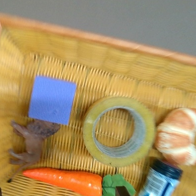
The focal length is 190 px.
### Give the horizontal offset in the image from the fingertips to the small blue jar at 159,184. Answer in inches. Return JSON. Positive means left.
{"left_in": -6.1}

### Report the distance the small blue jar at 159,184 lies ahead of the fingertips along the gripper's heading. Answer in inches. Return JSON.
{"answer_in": 5.6}

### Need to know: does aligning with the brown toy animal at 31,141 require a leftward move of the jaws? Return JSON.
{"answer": true}

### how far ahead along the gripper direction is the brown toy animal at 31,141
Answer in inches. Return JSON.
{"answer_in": 6.4}

